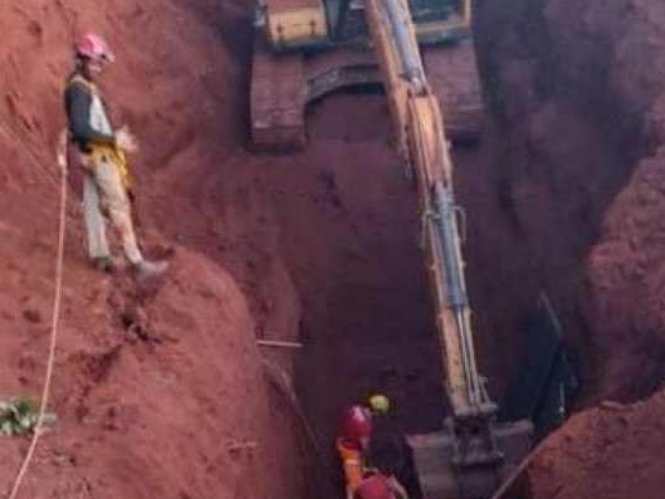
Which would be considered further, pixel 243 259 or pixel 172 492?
pixel 243 259

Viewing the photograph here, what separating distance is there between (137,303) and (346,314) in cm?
548

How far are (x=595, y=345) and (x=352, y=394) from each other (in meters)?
3.40

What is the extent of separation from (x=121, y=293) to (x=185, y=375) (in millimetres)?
1119

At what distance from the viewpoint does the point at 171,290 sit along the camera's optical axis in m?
12.0

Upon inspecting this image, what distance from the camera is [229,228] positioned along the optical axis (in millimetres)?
16048

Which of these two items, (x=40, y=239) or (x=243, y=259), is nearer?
(x=40, y=239)

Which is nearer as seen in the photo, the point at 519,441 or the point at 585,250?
the point at 519,441

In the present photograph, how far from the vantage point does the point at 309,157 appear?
18.1 meters

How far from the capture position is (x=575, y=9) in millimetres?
18472

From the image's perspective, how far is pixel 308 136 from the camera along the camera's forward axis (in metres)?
18.5

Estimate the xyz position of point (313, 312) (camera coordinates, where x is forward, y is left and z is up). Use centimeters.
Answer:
(1647, 22, -73)

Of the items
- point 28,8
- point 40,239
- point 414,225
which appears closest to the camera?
point 40,239

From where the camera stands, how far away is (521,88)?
18.9 metres

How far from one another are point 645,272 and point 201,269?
4073 millimetres

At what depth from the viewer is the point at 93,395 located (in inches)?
393

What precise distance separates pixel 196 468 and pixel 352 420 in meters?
2.49

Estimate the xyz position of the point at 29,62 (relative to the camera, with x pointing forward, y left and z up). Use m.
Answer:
(14.36, 3.07, 1.90)

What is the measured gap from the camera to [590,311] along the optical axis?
1339 centimetres

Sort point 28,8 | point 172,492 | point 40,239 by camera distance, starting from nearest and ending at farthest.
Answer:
1. point 172,492
2. point 40,239
3. point 28,8

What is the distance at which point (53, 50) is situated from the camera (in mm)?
15112

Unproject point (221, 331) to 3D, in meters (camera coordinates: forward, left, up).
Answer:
(12.16, 0.95, -0.70)

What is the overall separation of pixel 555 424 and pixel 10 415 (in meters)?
6.01
